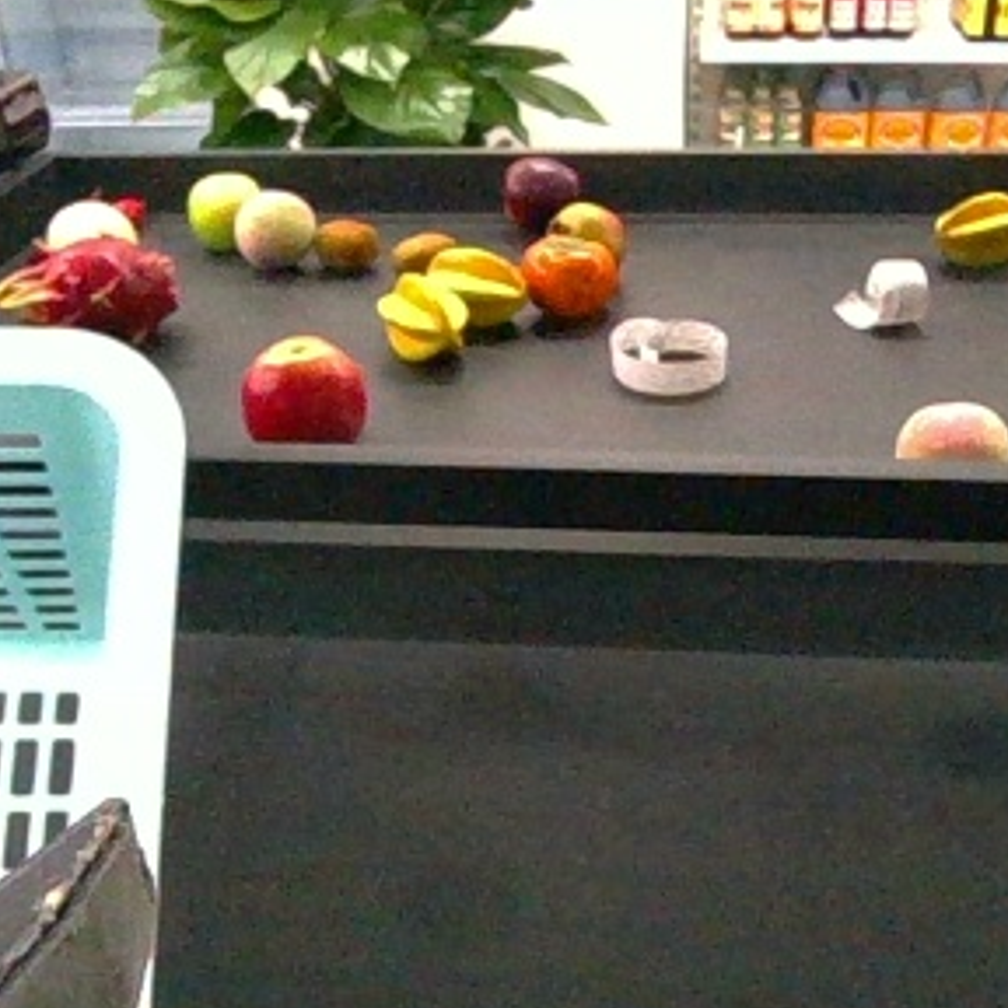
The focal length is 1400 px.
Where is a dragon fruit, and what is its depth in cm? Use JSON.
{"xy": [106, 285], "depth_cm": 119.0}
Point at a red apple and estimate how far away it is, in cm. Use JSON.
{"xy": [302, 383], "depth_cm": 103.9}
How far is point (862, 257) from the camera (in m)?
1.362
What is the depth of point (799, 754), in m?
0.751
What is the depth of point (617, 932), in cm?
64.8
